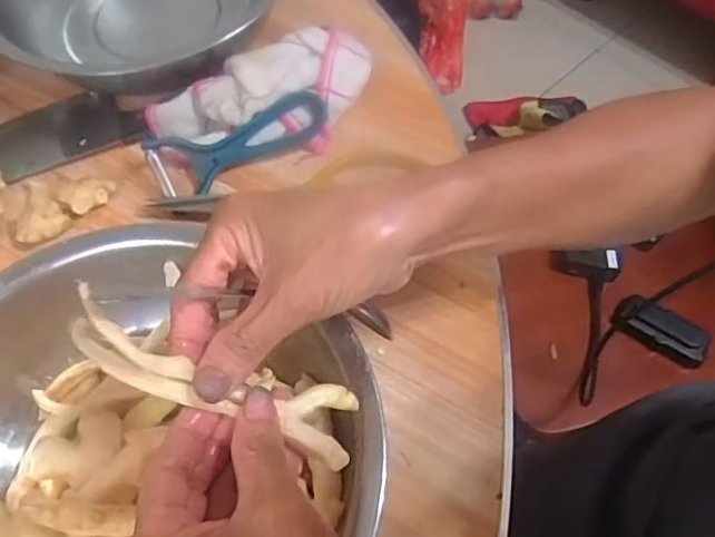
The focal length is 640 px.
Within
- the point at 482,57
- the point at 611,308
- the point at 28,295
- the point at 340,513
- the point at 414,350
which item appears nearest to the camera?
the point at 340,513

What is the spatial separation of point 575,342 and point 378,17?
0.431 m

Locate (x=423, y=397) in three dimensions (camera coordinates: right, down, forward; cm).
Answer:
(4.4, 8.5, 42.1)

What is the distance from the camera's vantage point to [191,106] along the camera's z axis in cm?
52.1

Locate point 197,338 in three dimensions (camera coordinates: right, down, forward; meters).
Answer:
(-0.075, 0.033, 0.300)

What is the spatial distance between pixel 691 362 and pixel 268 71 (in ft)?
1.918

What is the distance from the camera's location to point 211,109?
20.16 inches

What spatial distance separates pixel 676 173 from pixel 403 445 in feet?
0.754

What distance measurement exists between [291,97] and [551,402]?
477mm

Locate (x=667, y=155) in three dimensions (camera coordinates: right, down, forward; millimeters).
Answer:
(175, -64, 362)

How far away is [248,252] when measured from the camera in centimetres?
29.8

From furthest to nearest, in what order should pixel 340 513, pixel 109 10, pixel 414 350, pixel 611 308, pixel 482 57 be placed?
pixel 482 57 → pixel 611 308 → pixel 109 10 → pixel 414 350 → pixel 340 513

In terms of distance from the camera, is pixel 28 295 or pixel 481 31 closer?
pixel 28 295

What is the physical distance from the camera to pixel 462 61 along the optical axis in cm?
150.3

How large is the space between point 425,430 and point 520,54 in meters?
1.337

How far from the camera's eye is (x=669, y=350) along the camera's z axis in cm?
75.0

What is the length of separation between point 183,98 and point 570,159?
0.320 meters

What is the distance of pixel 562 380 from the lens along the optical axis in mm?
757

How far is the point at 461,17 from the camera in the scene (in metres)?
1.564

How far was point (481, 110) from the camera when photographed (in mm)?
1425

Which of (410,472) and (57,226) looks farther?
(57,226)

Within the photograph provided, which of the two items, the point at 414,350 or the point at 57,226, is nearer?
the point at 414,350

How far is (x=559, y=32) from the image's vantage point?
1581mm
